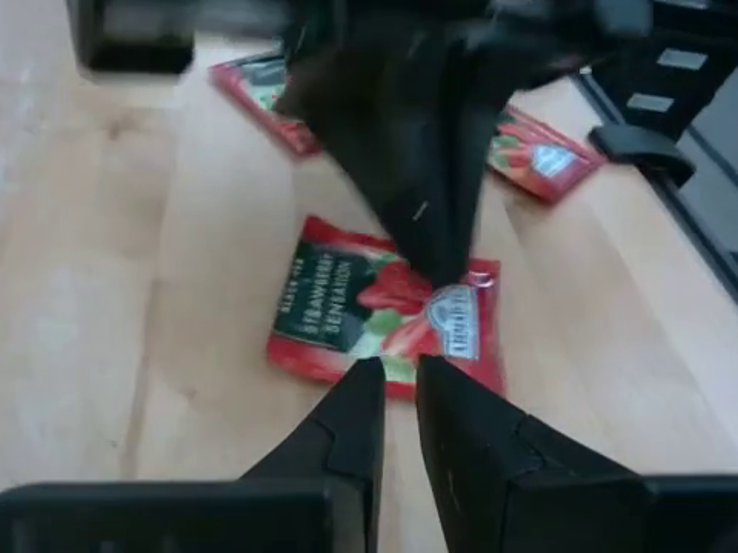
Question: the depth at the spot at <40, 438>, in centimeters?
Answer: ~12.1 centimeters

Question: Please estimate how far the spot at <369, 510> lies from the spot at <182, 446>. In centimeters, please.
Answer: ~8.6 centimeters

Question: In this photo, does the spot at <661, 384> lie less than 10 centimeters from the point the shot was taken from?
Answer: no

